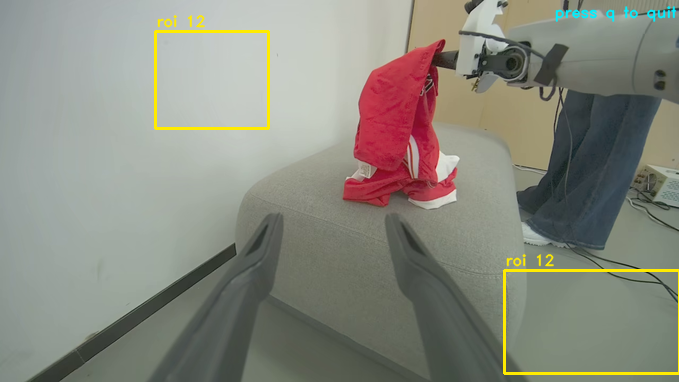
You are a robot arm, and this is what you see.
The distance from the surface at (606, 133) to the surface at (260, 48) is 1.066 metres.
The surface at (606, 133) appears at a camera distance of 0.737 metres.
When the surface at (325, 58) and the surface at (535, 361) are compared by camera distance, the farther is the surface at (325, 58).
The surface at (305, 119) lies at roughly 1.085 metres from the camera.
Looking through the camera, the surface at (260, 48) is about 0.748 metres away.
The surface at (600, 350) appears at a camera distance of 0.606 metres.
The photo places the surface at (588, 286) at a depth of 0.808 metres.
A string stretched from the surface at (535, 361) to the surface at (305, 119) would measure 1.070 metres.
